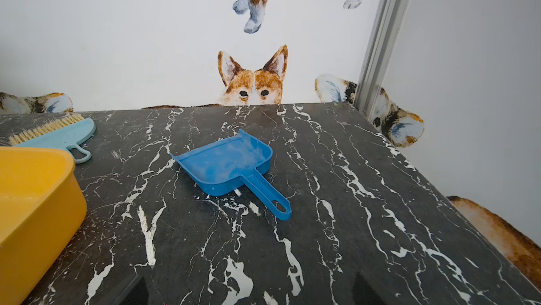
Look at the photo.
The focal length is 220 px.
Are you pointing at the pale blue handled pan at (230, 163) closely enough that the miss is under 30 millimetres? Format: JSON
=> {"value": false}
how far do I still have to push forward to be even with the shallow round-cornered storage box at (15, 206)
(in mm) Format: JSON
=> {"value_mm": 142}
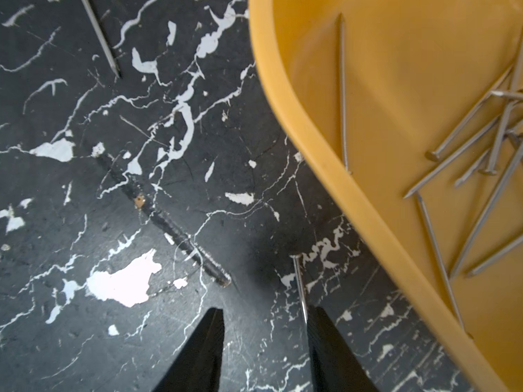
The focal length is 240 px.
how far do I still have to push forward to be even with the shallow yellow-orange plastic storage box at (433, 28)
(in mm) Format: JSON
=> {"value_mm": 76}
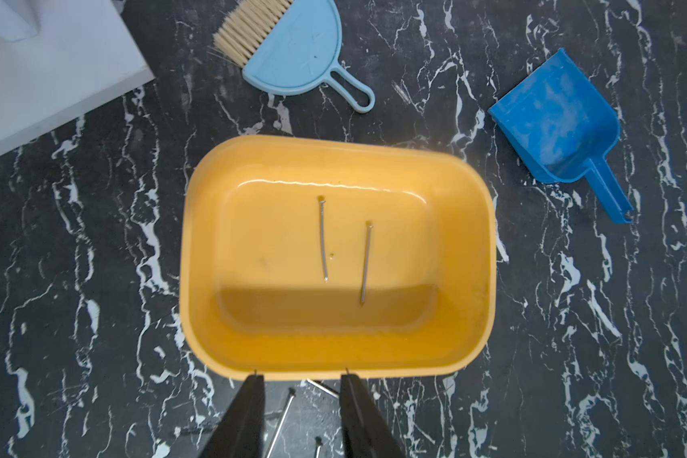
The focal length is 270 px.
how far do I still have to push forward to be even with the pale blue handled pan at (293, 62)
(in mm) Format: JSON
=> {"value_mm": 240}
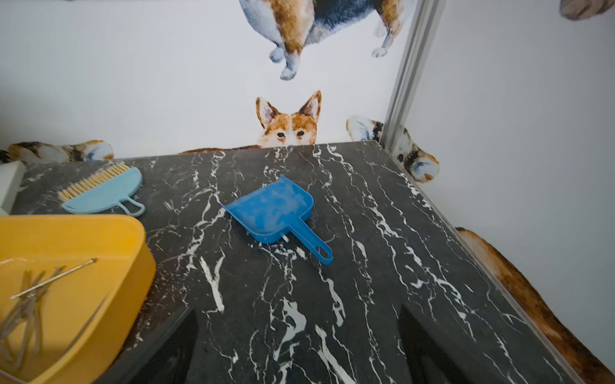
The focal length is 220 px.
how far do I still have to push forward to be even with the shallow yellow-orange plastic storage box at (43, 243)
(in mm) Format: JSON
=> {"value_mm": 155}
